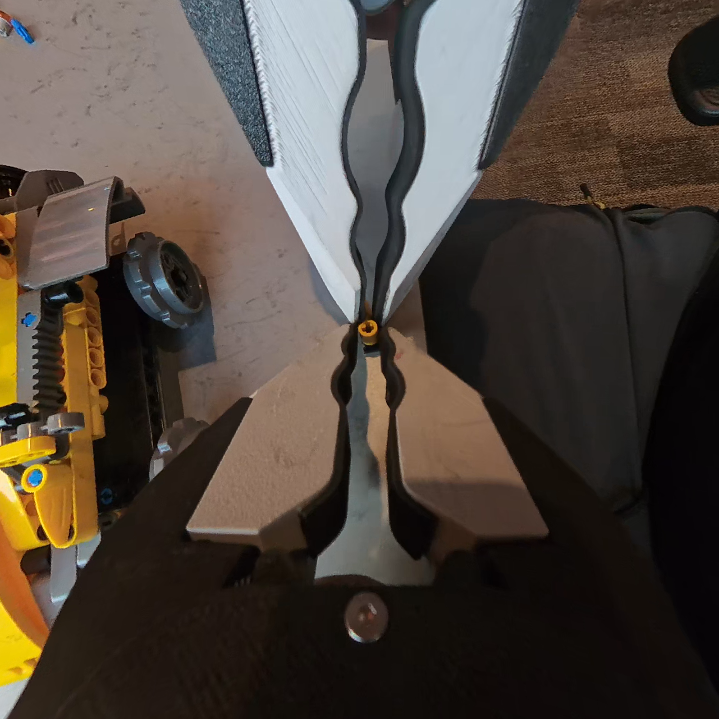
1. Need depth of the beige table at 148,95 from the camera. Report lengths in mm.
213 millimetres
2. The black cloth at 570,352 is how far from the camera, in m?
0.238 metres
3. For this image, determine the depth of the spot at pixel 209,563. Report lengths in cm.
6.0 centimetres
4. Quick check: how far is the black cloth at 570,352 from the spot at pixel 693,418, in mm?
72 millimetres
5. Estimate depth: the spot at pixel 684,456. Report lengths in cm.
19.4 centimetres
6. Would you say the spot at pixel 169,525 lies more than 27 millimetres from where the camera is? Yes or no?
yes
